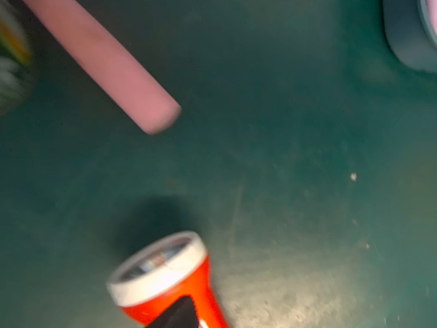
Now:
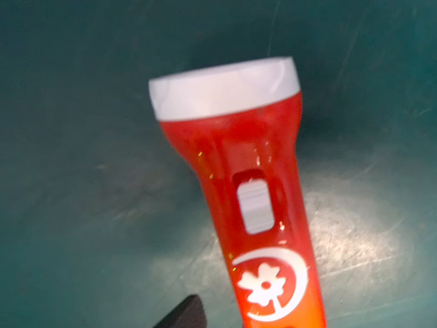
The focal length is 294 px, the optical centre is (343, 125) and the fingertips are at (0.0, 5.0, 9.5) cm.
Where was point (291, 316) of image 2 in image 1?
out of view
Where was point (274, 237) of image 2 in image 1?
out of view
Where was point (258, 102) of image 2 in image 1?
[181, 275]
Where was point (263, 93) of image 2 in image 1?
[184, 268]
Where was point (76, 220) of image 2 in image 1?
out of view
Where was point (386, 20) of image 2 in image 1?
[258, 176]
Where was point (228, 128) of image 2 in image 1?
[166, 297]
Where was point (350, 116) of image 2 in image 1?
[247, 241]
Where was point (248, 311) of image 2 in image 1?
out of view
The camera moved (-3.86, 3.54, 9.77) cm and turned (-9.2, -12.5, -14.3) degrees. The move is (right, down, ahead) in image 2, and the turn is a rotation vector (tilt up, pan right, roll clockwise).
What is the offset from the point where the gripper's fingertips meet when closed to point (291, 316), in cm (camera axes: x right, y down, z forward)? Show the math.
Same point in image 1: out of view, so can't triangulate
Depth by eye ≈ 10.9 cm
Right of the camera ≈ -2.0 cm
Down from the camera ≈ 6.6 cm
Offset = (right, down, depth) - fingertips = (-2.0, 6.6, 10.9) - (0.0, 5.0, 9.5) = (-2.0, 1.6, 1.4) cm
Is that point where the fingertips would close? no
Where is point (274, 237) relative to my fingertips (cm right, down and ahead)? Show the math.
Same point in image 1: out of view, so can't triangulate
Depth by eye ≈ 10.2 cm
Right of the camera ≈ -2.4 cm
Down from the camera ≈ 3.6 cm
Offset = (right, down, depth) - fingertips = (-2.4, 3.6, 10.2) - (0.0, 5.0, 9.5) = (-2.4, -1.4, 0.7) cm
Is that point where the fingertips would close? maybe
